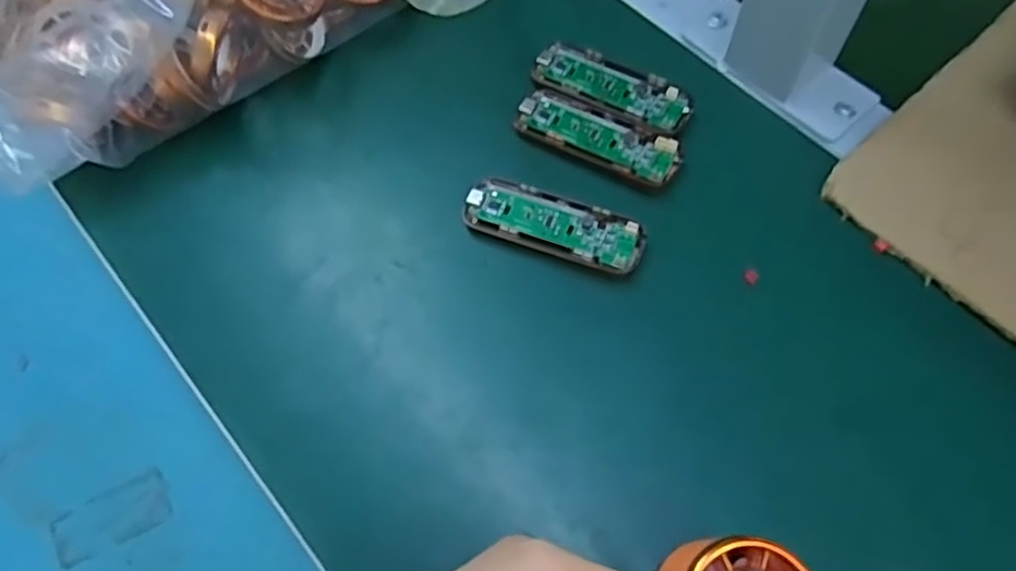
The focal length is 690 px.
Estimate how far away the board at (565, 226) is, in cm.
32.0
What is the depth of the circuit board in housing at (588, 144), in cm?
33.9
